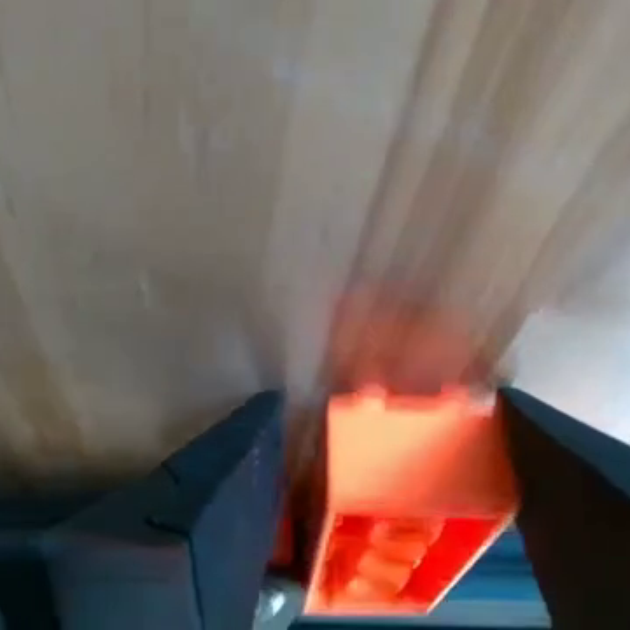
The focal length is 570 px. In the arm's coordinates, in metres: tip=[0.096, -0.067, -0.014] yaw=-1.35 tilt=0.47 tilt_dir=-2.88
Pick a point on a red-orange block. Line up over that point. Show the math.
Red-orange block: at (406, 490)
Where the gripper would land: (393, 413)
Gap right in the image ≈ 0.000 m
Gap up in the image ≈ 0.006 m (measured in the arm's xy plane; from this camera angle, the point appears below the landing spot)
Image right, in the arm's axes = (cos(yaw), sin(yaw)) = (cos(-1.35), sin(-1.35)) = (0.219, -0.976)
Image up, in the arm's axes = (-sin(yaw), cos(yaw)) = (0.976, 0.219)
Move = gap right · image right + gap up · image up = 0.000 · (0.219, -0.976) + 0.006 · (0.976, 0.219) = (0.006, 0.001) m
Target = tip + move = (0.096, -0.067) + (0.006, 0.001) = (0.102, -0.066) m
Length of the move = √(0.006² + 0.001²) = 0.006 m
Lined up already (within 0.02 m)? 0.006 < 0.02, so yes
